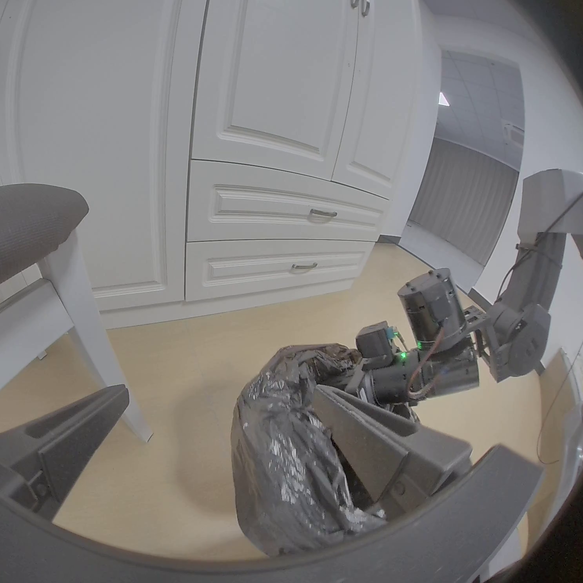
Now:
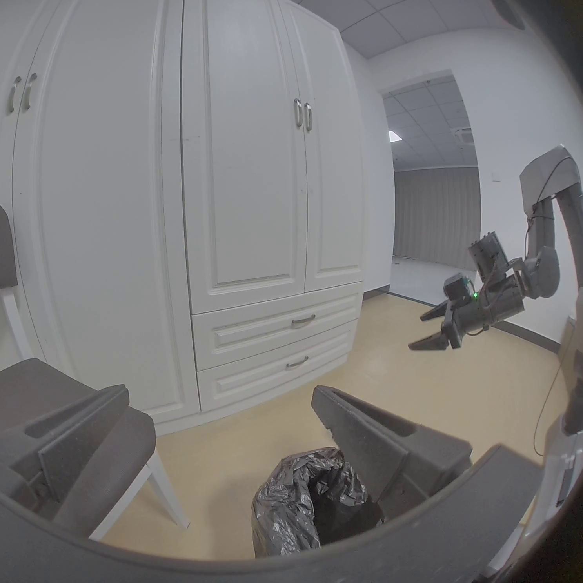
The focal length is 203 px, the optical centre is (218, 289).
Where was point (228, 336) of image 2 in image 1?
[233, 203]
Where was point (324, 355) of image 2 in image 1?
[332, 269]
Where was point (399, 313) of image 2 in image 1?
[405, 264]
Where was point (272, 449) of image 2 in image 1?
[262, 357]
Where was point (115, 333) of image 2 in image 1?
[86, 169]
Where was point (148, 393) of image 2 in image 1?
[121, 263]
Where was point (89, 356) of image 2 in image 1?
hidden
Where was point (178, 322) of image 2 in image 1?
[172, 165]
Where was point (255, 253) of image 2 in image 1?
[284, 105]
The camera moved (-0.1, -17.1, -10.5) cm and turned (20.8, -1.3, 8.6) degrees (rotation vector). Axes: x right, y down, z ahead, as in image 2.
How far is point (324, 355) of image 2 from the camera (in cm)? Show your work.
Match in image 1: (332, 269)
Lens distortion: too large to triangulate
Estimated depth ~ 81.3 cm
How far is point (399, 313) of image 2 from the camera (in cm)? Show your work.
Match in image 1: (405, 264)
Lens distortion: too large to triangulate
Estimated depth ~ 142.9 cm
